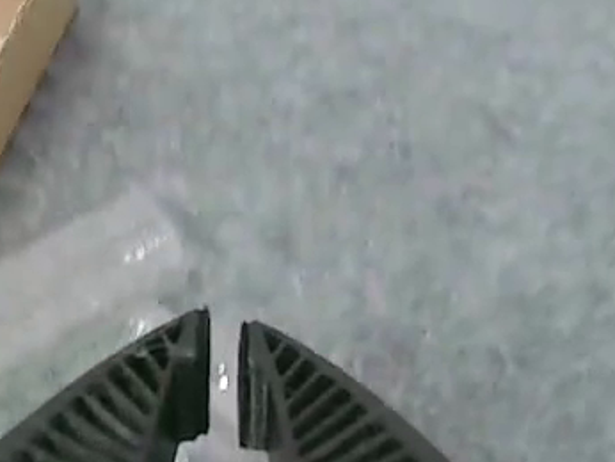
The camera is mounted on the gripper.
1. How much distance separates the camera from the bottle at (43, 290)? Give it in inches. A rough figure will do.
12
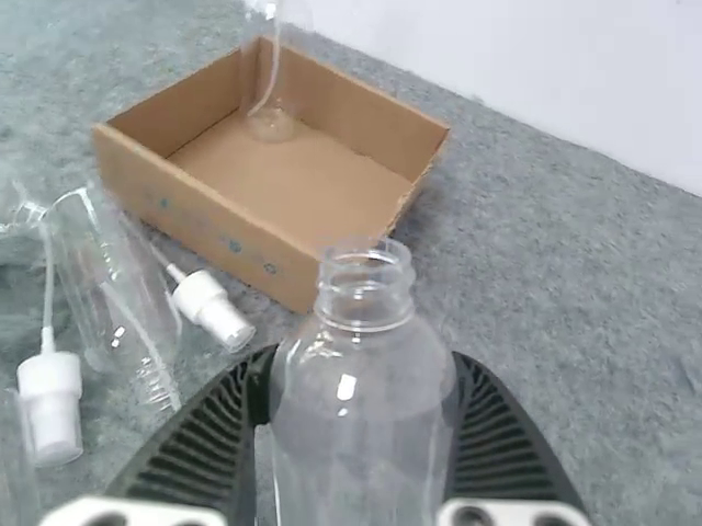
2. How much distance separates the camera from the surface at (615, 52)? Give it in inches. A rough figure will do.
16
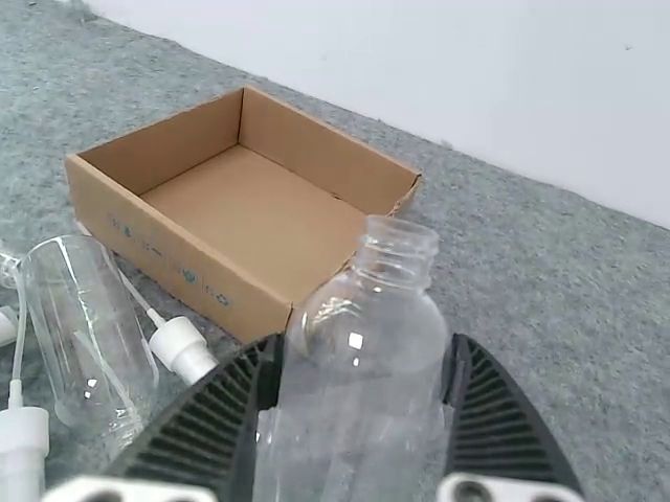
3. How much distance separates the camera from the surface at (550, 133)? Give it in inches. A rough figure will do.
17
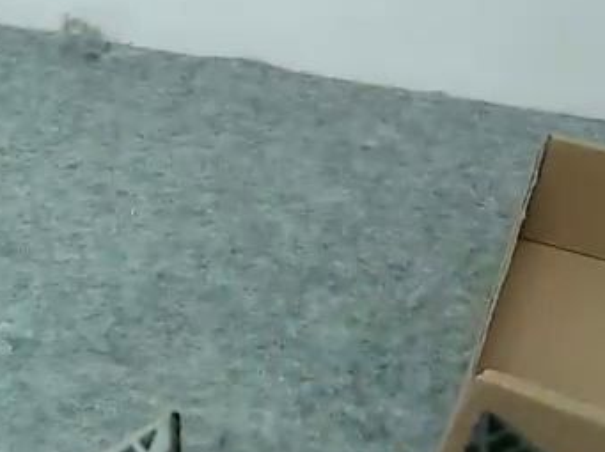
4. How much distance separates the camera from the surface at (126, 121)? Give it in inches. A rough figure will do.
17
